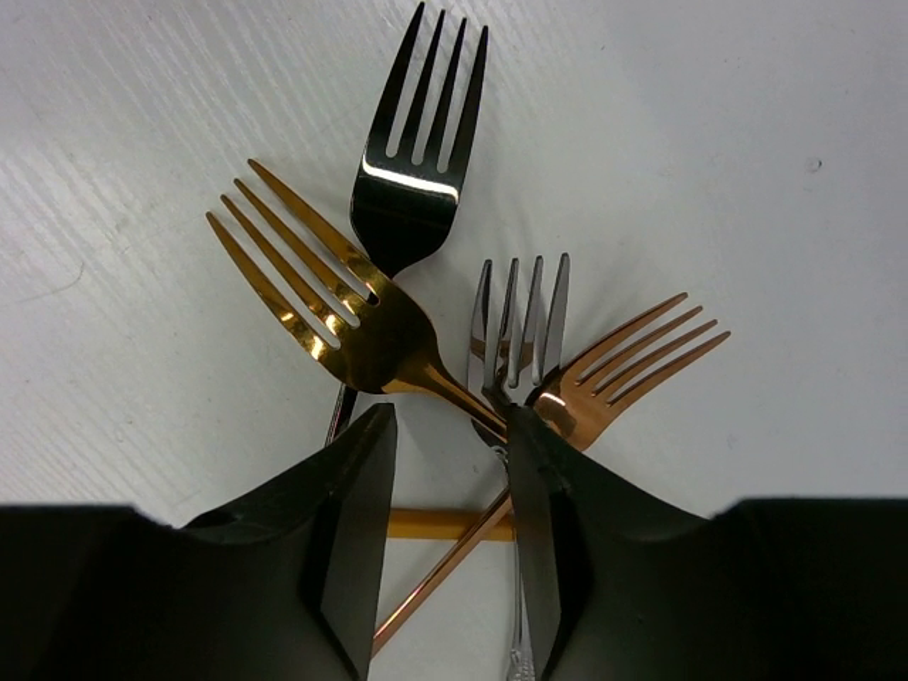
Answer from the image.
(1) If the coppery fork at (624, 366) were dragged vertically to the bottom of the photo, would the bottom-right quarter contain it?
Solution: Yes
(2) On the horizontal interval spanning the centers of the coppery fork at (624, 366) and the orange chopstick at (427, 527), which end, left or right, is the orange chopstick at (427, 527) at?
Solution: Left
(3) To correct an aim that landed on the black fork at (413, 162) when the silver fork at (556, 321) was the target, which way in the image should it move, left or right?
Solution: Right
(4) Turning the picture a quarter turn counterclockwise, is the silver fork at (556, 321) then above or below the black fork at (413, 162)?
Solution: Above
